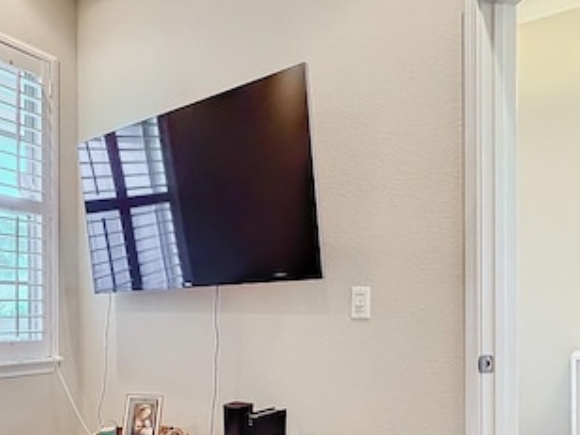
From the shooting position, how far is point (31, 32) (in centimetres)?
266

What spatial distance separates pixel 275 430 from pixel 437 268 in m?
0.79

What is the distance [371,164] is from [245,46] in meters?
0.79

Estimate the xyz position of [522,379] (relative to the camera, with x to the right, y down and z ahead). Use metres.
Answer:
(1.27, 0.92, 2.98)

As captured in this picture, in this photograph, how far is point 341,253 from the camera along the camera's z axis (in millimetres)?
1987

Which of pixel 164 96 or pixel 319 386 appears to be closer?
pixel 319 386

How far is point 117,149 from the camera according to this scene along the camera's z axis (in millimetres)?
2316

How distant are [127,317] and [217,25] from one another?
140 cm

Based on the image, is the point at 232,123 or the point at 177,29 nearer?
the point at 232,123

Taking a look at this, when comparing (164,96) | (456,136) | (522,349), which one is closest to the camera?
(456,136)

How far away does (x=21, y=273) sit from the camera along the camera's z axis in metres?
2.38

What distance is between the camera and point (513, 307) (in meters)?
1.70

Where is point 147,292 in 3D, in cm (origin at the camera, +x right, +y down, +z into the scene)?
(-69, 37, 243)

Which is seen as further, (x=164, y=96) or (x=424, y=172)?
(x=164, y=96)

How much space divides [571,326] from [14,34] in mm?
3194

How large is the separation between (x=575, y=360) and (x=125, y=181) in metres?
2.28

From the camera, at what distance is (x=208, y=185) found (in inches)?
80.8

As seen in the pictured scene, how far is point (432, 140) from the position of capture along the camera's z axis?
6.18 feet

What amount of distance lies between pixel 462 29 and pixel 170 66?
4.21ft

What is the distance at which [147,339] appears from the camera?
241 cm

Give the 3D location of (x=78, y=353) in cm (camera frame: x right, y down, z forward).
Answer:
(-114, 73, 262)

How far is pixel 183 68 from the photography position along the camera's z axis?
97.9 inches

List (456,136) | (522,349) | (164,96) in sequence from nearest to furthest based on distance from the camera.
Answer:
(456,136), (164,96), (522,349)
